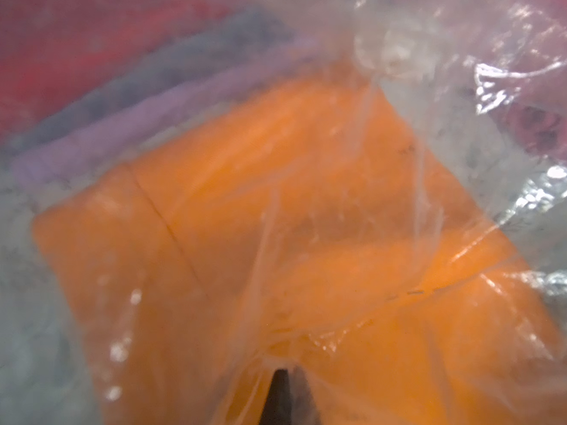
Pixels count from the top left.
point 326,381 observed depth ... 16.0 cm
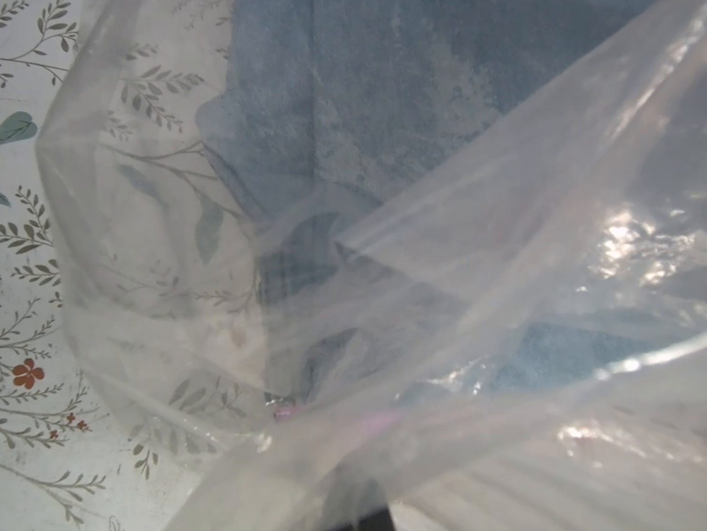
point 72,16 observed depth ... 23.2 cm
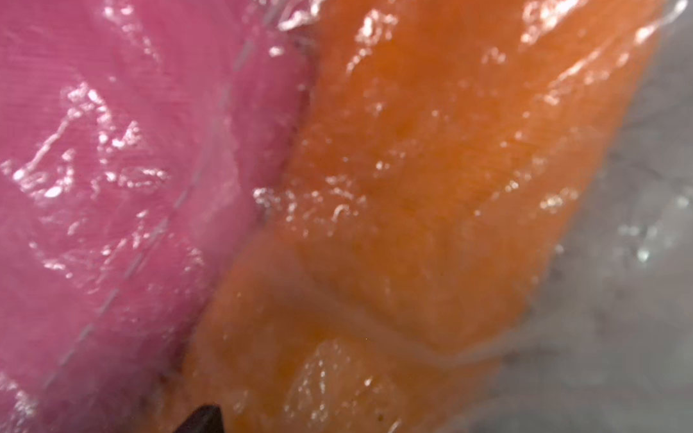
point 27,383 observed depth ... 10.6 cm
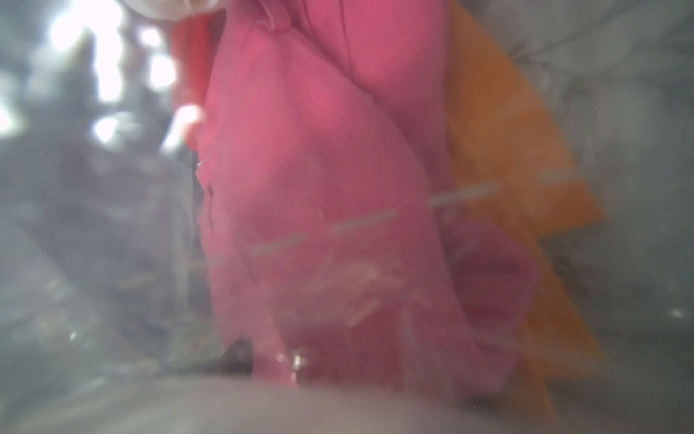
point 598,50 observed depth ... 7.2 cm
